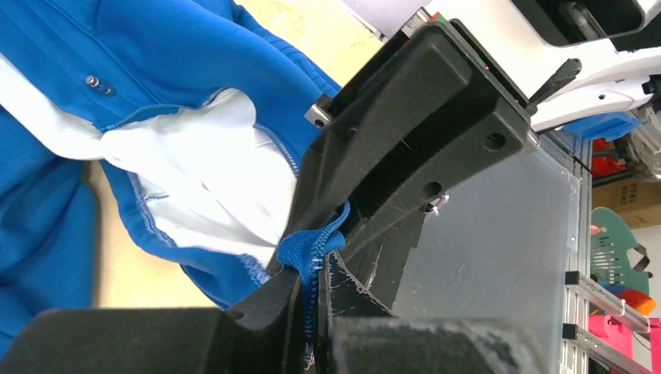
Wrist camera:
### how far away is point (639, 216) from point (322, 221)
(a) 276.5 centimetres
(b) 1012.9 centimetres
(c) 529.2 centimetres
a

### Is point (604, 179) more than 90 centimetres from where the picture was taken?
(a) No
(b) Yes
b

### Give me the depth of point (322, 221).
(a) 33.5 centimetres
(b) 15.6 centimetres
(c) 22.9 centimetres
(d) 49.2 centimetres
b

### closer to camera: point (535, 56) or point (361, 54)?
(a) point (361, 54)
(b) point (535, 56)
b

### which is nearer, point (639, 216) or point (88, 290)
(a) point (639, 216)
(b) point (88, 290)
b

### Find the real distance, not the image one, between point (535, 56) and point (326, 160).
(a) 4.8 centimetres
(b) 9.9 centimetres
b

